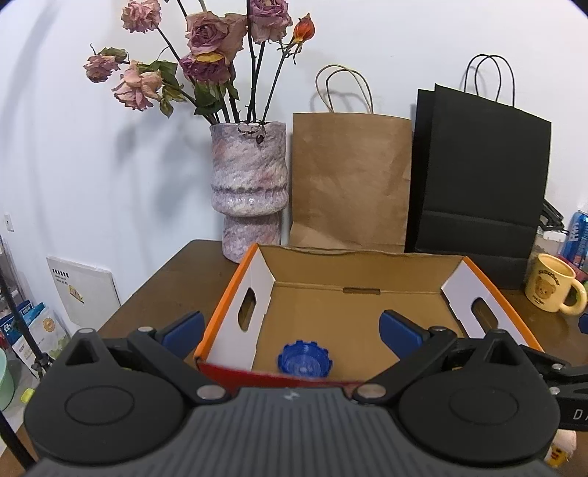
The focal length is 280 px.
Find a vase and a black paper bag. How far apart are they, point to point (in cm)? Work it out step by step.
Vase: at (250, 171), depth ≈ 39.9 cm
Black paper bag: at (480, 153), depth ≈ 34.1 cm
Difference across the image ≈ 36.2 cm
Depth difference = 39.9 − 34.1 = 5.8 cm
Distance = √(difference across the image² + depth difference²) = √(36.2² + 5.8²) = 36.7 cm
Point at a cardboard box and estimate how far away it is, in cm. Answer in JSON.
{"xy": [329, 298], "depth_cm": 39.2}
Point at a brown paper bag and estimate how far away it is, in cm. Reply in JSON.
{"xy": [350, 159], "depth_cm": 43.1}
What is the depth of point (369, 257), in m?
0.389
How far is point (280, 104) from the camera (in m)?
0.465
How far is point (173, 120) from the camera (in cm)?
50.6
